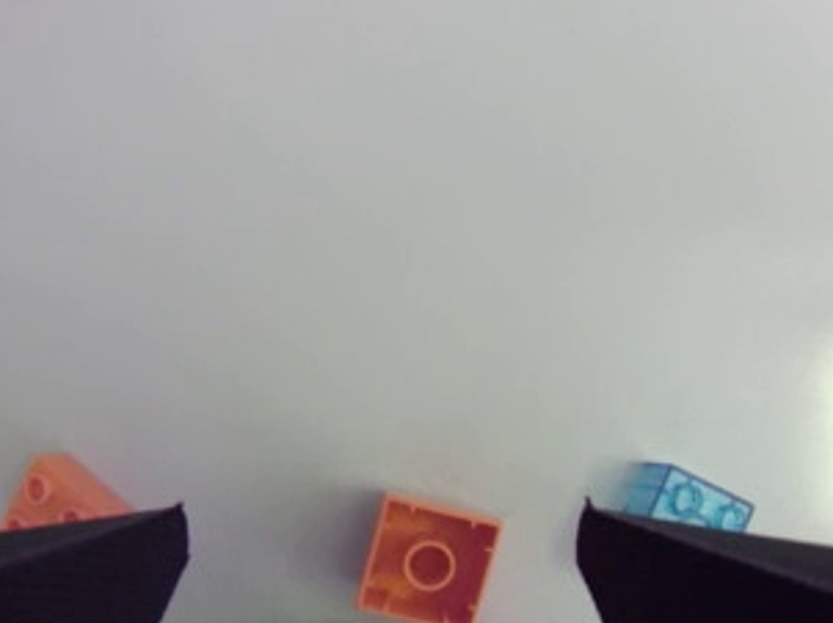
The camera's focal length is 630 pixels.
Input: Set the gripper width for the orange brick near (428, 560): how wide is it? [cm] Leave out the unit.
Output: 3.3
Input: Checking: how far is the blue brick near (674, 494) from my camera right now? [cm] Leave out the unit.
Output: 15.2
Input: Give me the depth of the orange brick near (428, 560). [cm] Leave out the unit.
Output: 16.2
